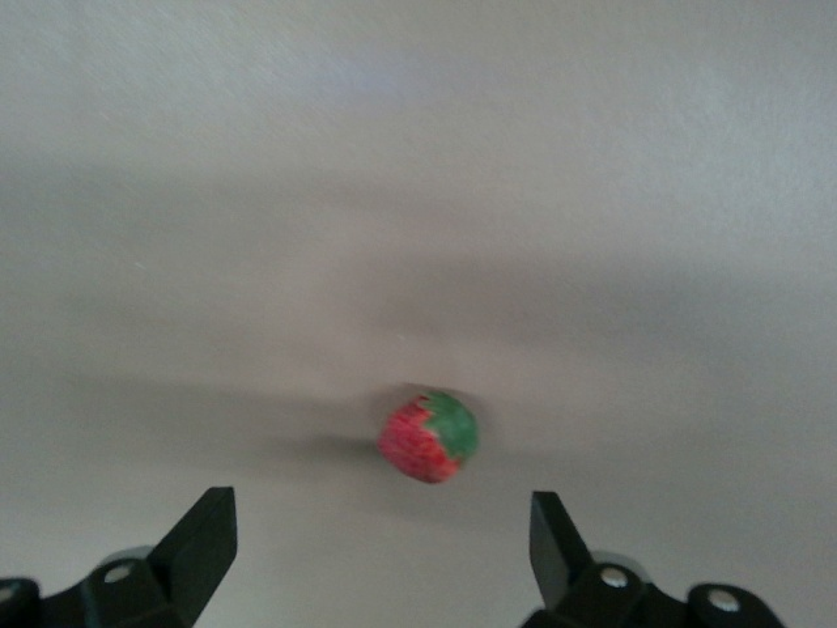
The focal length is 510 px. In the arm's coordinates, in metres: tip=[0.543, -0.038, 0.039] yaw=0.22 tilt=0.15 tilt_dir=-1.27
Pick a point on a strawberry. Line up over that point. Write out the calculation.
Strawberry: pixel (428, 438)
Spot straight below the gripper: (391, 461)
Offset right in the image ≈ 0.015 m
Offset up in the image ≈ 0.010 m
Image right, in the arm's axes = (cos(yaw), sin(yaw)) = (cos(0.22), sin(0.22)) = (0.976, 0.218)
Image up, in the arm's axes = (-sin(yaw), cos(yaw)) = (-0.218, 0.976)
Move = offset right × image right + offset up × image up = 0.015 × (0.976, 0.218) + 0.010 × (-0.218, 0.976) = (0.012, 0.013) m
Target = tip + move = (0.543, -0.038) + (0.012, 0.013) = (0.555, -0.025) m
Distance to move = √(0.012² + 0.013²) = 0.018 m
Lined up before moving (within 0.02 m)? 0.018 < 0.02, so yes
